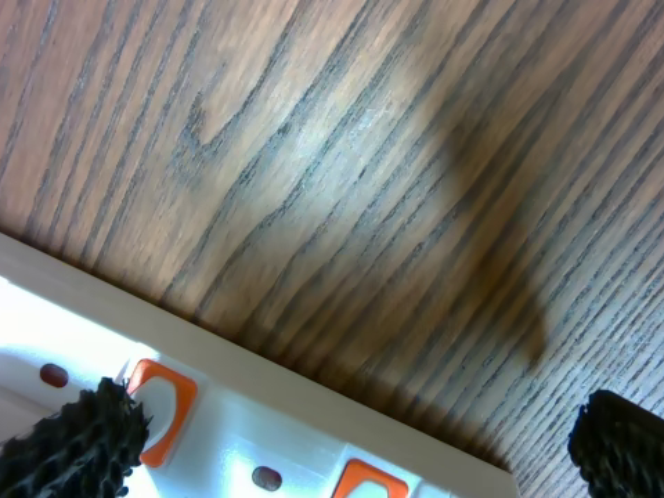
depth of the red switch at pixel column 157, row 401
(Unit: centimeters) Round it. Spell it out.
eleven centimetres
Give me the range from the camera to the spot at pixel column 487, row 199. (Unit: centimeters) Round it. Spell it out.
ten centimetres
How far does the spot at pixel column 53, row 302 lie from the point of view of this shot (centimeters)? Round it. Spell it out.
eleven centimetres
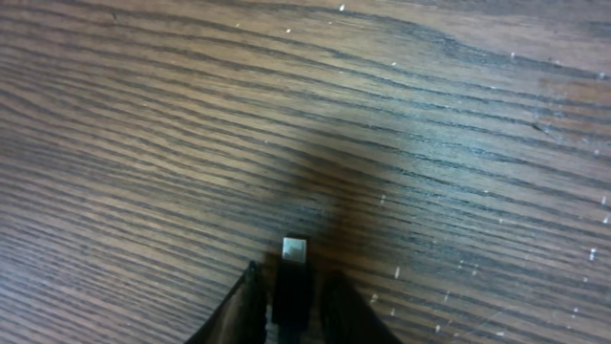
depth of the charger at pixel column 293, row 257
(Unit: centimeters) Round it. Spell it out.
ten centimetres
Give me the range from the camera to the spot at pixel column 574, row 288. (Unit: centimeters) Round it. Spell it out.
nine centimetres
How far does the spot at pixel column 58, row 280 lie from the point of view of this shot (centimeters)? Round it. Spell it out.
twelve centimetres
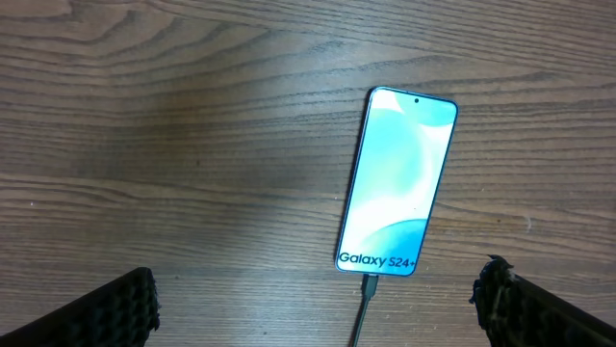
depth of the charger at pixel column 366, row 299
(Unit: centimeters) Round it. Spell it out.
twenty-nine centimetres
Give me the range from the camera to the counter at pixel column 192, row 115. (Unit: centimeters) Round it. Spell it out.
twenty-three centimetres
How far does the spot at pixel column 281, row 128 lie from the point of view of this shot (centimeters)? Round it. Spell it out.
twenty-four centimetres
